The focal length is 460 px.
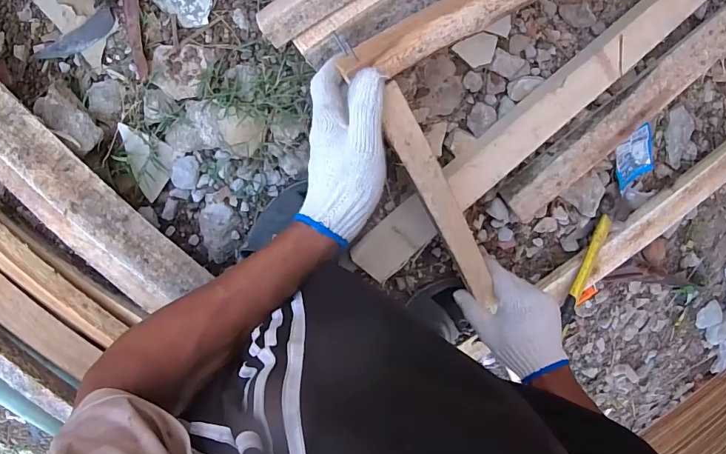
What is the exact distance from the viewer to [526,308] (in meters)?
0.479

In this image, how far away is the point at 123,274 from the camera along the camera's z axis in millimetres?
433

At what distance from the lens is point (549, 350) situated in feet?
1.566

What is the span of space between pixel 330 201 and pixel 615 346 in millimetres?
825

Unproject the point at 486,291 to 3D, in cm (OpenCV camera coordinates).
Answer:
(14.7, 7.5, 52.4)

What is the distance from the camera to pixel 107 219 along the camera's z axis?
1.293 ft

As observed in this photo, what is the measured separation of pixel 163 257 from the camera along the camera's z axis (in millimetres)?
435

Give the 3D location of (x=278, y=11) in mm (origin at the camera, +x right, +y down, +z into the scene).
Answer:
(-73, -188, 360)

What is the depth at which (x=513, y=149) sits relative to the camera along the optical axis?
496 mm

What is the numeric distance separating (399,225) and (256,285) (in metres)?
0.241

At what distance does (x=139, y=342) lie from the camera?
0.294 m

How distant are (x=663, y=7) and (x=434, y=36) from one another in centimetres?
35.5

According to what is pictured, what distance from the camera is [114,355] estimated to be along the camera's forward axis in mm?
293

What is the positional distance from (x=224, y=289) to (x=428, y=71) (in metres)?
0.308

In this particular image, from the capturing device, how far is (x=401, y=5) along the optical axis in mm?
381

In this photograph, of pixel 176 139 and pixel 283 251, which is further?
pixel 176 139

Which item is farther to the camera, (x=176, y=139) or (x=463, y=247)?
(x=463, y=247)

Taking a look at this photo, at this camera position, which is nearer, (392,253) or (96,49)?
(96,49)

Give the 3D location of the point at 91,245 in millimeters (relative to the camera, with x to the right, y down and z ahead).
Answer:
(-278, 15, 407)

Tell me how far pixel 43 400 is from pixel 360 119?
1.499ft

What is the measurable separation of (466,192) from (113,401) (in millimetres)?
421
